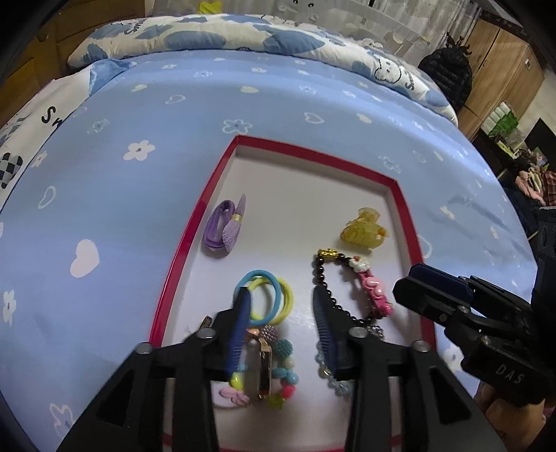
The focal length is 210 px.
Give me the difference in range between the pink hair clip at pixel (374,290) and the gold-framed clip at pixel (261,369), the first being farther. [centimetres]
approximately 4.9 centimeters
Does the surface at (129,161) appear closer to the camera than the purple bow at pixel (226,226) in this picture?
no
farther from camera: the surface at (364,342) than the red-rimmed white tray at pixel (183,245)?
no
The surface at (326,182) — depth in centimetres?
approximately 24.3 centimeters
